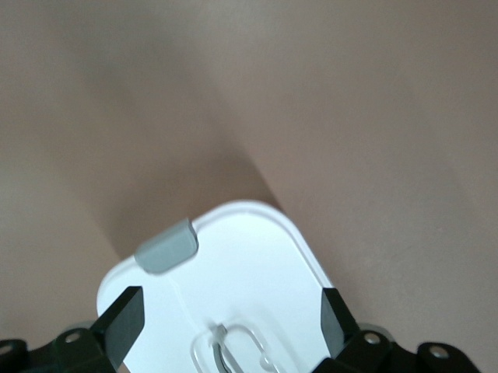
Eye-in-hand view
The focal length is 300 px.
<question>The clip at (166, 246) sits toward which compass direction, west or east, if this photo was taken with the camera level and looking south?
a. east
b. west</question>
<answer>a</answer>
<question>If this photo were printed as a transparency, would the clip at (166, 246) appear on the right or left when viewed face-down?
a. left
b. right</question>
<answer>b</answer>
